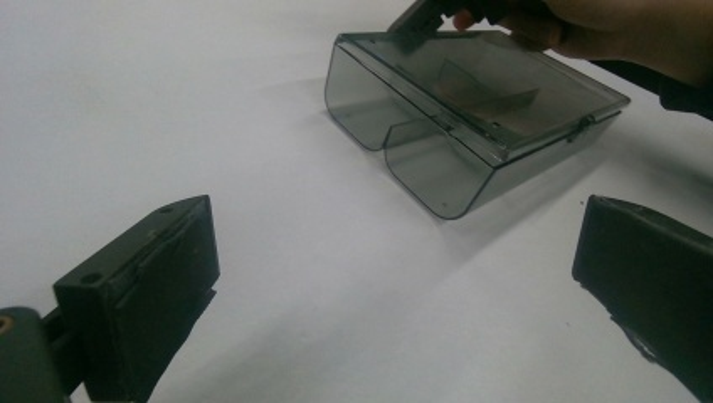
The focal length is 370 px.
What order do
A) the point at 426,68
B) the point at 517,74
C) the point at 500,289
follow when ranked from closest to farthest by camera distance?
the point at 500,289 < the point at 426,68 < the point at 517,74

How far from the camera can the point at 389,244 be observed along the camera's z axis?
0.175m

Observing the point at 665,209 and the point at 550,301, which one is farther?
the point at 665,209

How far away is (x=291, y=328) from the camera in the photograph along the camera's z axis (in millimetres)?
132

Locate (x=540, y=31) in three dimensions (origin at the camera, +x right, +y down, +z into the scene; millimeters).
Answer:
(144, -134, 284)

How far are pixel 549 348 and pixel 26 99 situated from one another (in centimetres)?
27.2

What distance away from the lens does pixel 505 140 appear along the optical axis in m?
0.176

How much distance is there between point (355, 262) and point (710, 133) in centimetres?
52.1

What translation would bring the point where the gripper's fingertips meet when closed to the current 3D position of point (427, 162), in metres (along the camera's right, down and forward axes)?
(0.029, -0.023, 0.085)

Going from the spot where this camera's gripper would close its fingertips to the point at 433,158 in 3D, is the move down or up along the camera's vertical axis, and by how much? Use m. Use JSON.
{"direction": "up", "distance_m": 0.025}

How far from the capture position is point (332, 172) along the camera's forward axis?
8.00 inches

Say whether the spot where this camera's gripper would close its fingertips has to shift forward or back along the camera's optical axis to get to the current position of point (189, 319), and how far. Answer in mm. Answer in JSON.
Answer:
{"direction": "back", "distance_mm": 36}

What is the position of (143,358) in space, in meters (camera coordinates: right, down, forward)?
(-0.036, 0.027, 0.062)

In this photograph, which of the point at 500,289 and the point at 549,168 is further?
the point at 549,168

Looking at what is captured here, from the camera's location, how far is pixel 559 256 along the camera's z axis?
0.202m

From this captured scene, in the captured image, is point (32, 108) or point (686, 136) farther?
point (686, 136)

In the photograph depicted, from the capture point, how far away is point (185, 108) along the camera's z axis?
0.685 feet

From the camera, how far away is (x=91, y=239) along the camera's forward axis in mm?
136

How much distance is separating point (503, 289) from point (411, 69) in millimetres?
127

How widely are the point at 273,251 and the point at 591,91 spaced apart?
0.893 ft

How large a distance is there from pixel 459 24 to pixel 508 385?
0.267 meters

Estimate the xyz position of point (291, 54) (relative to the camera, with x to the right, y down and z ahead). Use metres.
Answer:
(-0.052, -0.120, 0.295)

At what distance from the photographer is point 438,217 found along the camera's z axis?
19.9 centimetres

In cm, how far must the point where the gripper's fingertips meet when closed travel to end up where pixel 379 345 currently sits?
5.8

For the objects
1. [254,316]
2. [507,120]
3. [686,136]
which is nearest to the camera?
[254,316]

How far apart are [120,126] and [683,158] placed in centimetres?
47.9

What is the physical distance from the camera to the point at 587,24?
0.869ft
